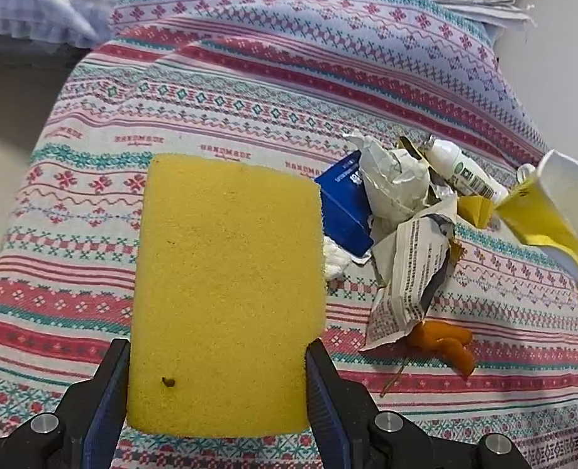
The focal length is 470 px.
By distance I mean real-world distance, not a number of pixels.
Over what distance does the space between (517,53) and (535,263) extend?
1582mm

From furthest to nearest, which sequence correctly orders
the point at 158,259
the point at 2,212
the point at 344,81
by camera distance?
the point at 2,212 → the point at 344,81 → the point at 158,259

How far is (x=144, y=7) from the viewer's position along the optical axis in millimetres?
407

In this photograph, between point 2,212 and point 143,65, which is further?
point 2,212

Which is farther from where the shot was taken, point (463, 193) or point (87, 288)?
point (463, 193)

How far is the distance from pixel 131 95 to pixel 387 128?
263 mm

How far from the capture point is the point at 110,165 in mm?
274

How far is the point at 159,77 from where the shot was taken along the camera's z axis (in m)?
0.346

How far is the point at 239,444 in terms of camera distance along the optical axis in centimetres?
19.0

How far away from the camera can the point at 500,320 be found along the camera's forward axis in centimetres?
31.5

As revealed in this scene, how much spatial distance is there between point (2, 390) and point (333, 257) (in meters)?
0.228

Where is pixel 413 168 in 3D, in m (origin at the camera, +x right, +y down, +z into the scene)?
(0.093, -0.049, 0.281)

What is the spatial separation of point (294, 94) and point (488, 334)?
11.55 inches

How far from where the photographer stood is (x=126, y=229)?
0.789 ft

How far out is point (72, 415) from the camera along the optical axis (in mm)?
65

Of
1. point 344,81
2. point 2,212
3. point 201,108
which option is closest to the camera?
point 201,108

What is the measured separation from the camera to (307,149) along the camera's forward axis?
34.5cm

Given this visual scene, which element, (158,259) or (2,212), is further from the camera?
(2,212)

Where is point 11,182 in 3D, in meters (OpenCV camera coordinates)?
(-0.491, -0.101, 0.577)

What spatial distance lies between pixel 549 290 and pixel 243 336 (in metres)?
0.421

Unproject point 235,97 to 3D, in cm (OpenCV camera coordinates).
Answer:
(-4.7, -13.0, 35.7)

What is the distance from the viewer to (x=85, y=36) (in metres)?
0.448

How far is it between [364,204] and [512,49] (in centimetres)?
177.9
